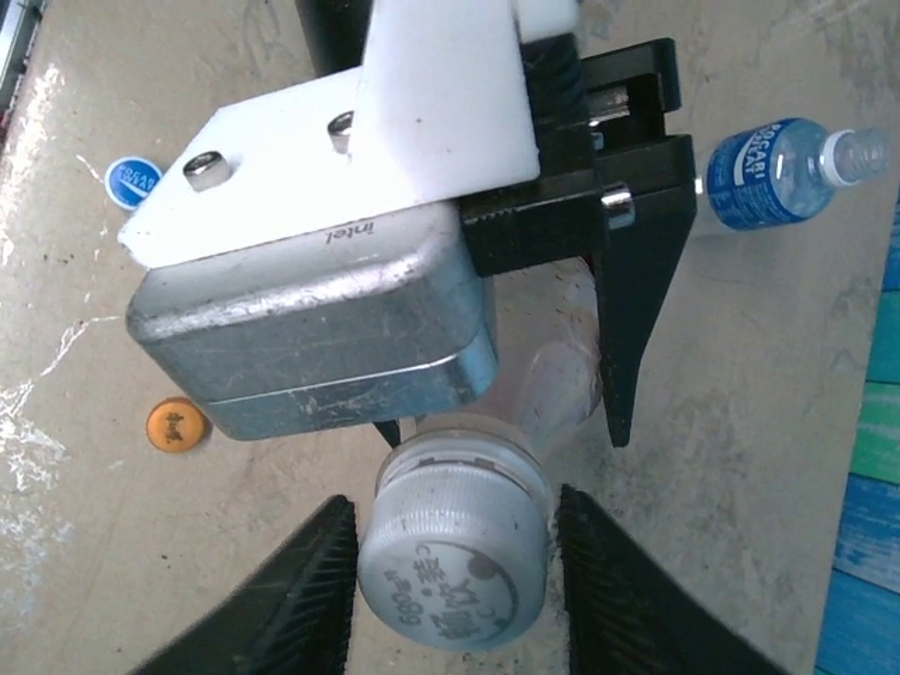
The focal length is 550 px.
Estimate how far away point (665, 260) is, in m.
0.12
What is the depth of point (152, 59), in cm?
30.4
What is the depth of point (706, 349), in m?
0.46
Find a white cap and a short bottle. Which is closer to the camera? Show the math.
White cap: at (454, 547), depth ≈ 7.9 cm
Short bottle: at (776, 175), depth ≈ 32.3 cm
Compare the depths: 7.9 < 32.3
Closer: white cap
